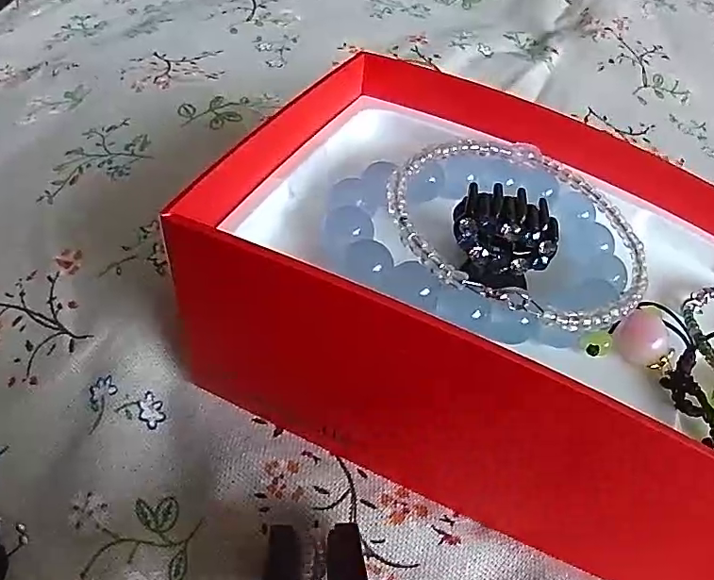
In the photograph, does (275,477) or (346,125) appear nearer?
(275,477)

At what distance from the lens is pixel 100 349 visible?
14.6 centimetres

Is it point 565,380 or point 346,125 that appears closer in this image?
point 565,380

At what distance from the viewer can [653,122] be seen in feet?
0.83

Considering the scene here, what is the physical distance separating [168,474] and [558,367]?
9.3 cm

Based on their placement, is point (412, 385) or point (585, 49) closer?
point (412, 385)

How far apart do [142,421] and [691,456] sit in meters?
0.12

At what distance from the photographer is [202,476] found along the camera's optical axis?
0.13 m

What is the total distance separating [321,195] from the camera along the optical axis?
0.460 ft

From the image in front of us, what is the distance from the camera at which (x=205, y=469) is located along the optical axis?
0.13 m

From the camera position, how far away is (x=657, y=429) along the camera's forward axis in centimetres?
8.3

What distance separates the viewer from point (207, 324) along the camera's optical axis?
0.12m

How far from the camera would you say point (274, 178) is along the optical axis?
0.449ft

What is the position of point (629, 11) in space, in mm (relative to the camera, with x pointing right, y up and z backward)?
(166, 177, -301)

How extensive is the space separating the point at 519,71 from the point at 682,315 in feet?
0.58

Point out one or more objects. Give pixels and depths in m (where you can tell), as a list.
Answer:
- blue beads [360,231]: 0.129 m
- ring [18,533]
- small pearl charm [313,577]
- hair clip [501,231]: 0.122 m

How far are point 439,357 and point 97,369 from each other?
0.10m

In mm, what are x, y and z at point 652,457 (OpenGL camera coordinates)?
(50, -26, -86)
